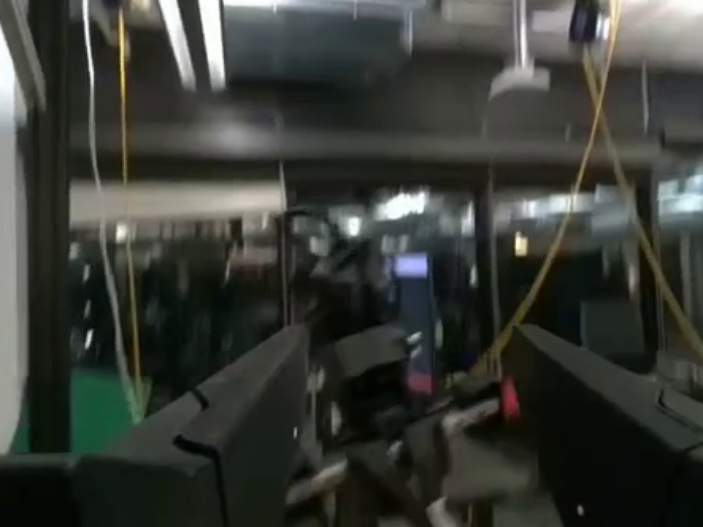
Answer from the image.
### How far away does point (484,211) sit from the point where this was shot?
The camera is 398.5 centimetres from point (484,211).

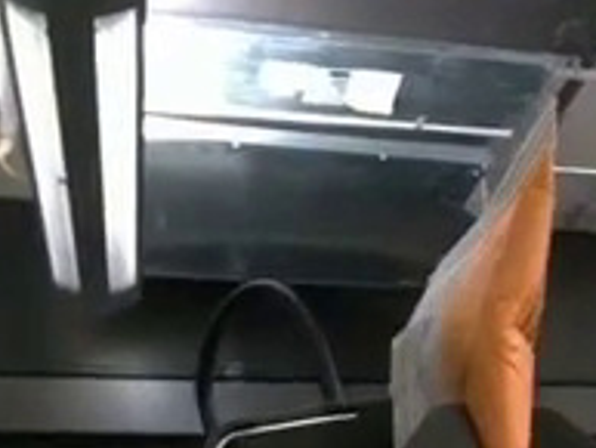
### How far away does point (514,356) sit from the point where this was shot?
The camera is 9.7 centimetres from point (514,356).

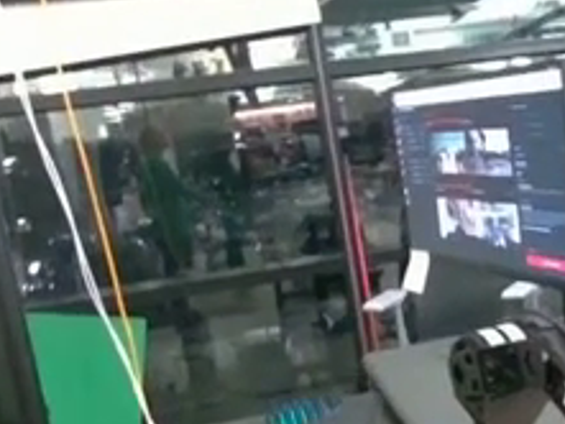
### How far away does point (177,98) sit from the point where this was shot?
The camera is 376.1 centimetres from point (177,98).

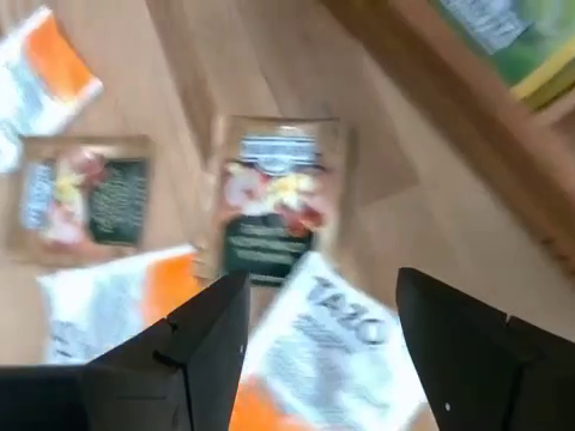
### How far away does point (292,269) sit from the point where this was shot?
The camera is 16.3 centimetres from point (292,269).

